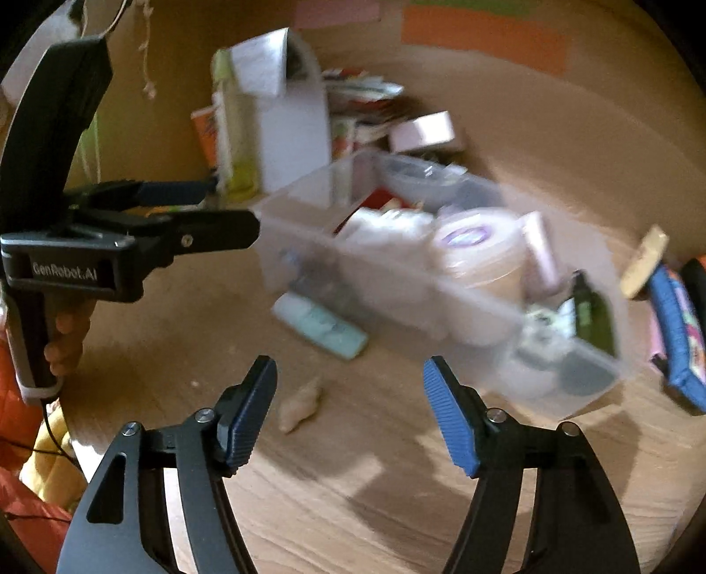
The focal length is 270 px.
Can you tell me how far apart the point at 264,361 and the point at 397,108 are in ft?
0.967

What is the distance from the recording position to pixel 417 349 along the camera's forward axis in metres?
0.170

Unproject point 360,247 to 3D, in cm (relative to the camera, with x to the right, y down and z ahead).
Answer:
(0.6, -2.3, 13.8)

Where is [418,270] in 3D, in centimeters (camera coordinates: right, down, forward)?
(3.3, -1.1, 12.5)

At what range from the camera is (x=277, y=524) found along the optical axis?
0.101 m

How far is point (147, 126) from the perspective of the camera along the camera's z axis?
24.2cm

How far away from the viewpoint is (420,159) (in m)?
0.267

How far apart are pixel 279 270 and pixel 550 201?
32.7 centimetres

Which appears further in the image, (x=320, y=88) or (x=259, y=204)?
(x=320, y=88)

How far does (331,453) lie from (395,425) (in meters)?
0.040

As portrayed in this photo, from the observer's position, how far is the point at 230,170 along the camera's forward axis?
0.308 m

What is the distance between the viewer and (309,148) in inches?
10.84

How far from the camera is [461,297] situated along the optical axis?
0.118 m

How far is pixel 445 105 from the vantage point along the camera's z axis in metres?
0.266

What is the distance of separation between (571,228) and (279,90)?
0.952 feet

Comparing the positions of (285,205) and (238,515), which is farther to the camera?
(285,205)

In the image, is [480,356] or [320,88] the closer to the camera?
[480,356]

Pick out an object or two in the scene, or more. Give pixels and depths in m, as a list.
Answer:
- pale green tube [319,325]: 0.181 m
